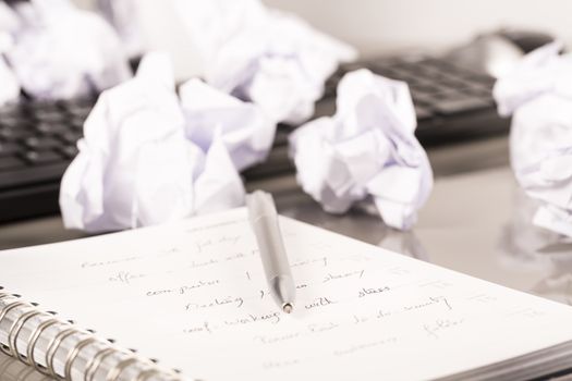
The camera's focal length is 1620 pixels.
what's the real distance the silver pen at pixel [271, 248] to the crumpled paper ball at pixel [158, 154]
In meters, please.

0.122 meters

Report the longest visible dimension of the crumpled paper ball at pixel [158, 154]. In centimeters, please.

11.4 centimeters

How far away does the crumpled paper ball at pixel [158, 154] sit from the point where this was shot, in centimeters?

84.8 centimeters

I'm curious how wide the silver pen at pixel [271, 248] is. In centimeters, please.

1.1 centimeters

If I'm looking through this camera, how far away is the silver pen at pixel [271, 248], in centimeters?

75.2 centimeters

